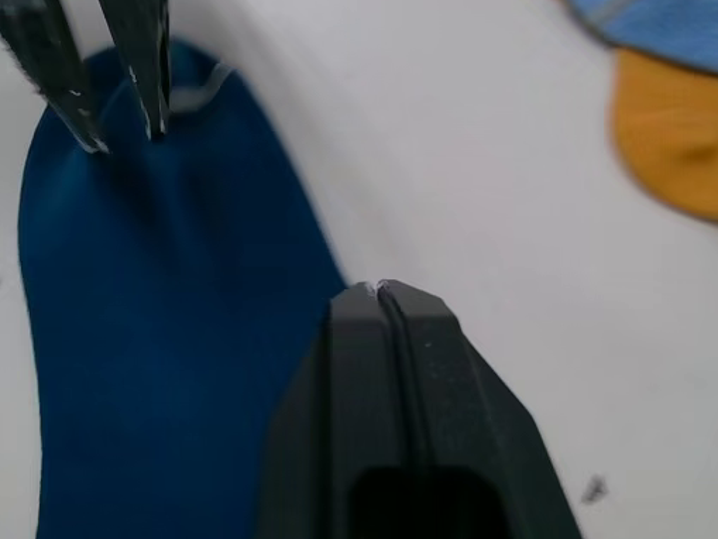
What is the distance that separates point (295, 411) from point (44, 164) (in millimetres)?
131

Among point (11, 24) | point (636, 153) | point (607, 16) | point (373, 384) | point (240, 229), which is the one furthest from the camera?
point (607, 16)

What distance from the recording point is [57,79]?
0.365 ft

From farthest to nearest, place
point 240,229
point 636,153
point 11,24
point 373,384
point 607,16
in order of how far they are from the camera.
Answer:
point 607,16
point 636,153
point 240,229
point 11,24
point 373,384

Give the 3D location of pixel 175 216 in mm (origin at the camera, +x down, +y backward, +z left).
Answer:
(-14, -145, 49)

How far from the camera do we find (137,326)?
12.8cm

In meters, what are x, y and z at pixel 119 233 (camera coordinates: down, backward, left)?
(-0.009, -0.141, 0.063)

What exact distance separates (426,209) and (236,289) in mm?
60

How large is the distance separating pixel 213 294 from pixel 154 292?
1.5 cm

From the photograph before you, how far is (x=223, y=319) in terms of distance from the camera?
0.130 m

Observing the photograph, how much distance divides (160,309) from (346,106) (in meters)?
0.092

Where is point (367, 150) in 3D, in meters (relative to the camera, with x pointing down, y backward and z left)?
(-0.037, -0.170, -0.003)

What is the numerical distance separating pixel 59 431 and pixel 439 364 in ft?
0.295

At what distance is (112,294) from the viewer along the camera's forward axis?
0.132 m

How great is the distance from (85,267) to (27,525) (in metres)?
0.059

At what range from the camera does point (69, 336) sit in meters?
0.127

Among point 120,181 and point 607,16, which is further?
point 607,16

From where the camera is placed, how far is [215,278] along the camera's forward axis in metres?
0.136

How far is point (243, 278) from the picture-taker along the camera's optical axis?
137mm

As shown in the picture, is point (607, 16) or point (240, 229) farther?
point (607, 16)

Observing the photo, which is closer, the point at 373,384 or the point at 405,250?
the point at 373,384

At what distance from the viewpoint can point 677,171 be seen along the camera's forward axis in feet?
0.559

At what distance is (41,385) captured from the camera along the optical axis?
12.1 cm
